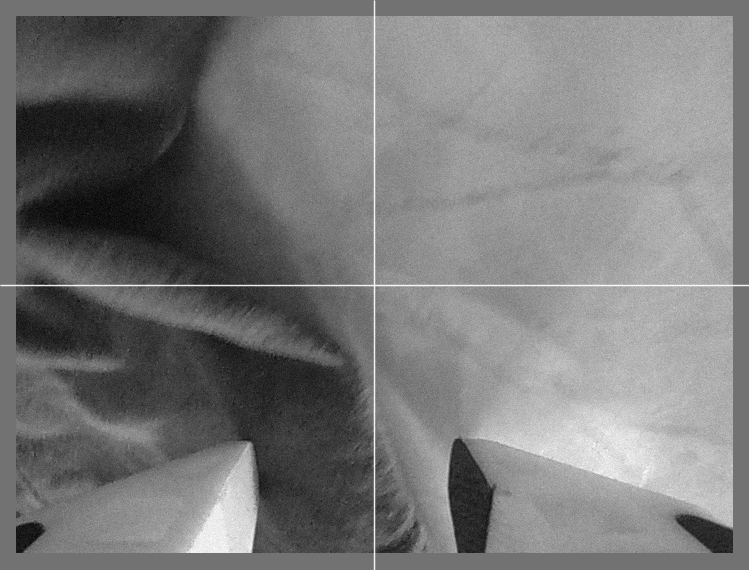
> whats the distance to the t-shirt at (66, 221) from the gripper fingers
0.067 metres.
